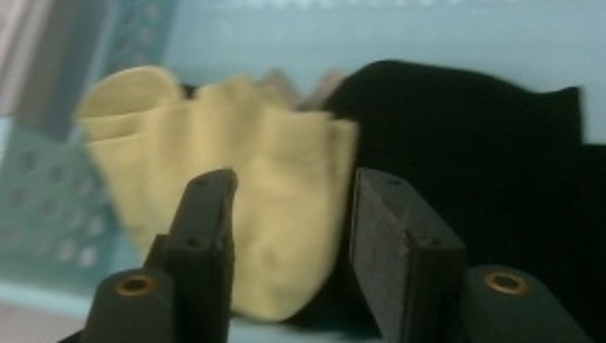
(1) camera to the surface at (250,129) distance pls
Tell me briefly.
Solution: Depth: 184 mm.
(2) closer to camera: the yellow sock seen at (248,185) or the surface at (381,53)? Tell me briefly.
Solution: The yellow sock seen at (248,185) is closer.
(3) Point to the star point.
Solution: No star point in view, so I can't say.
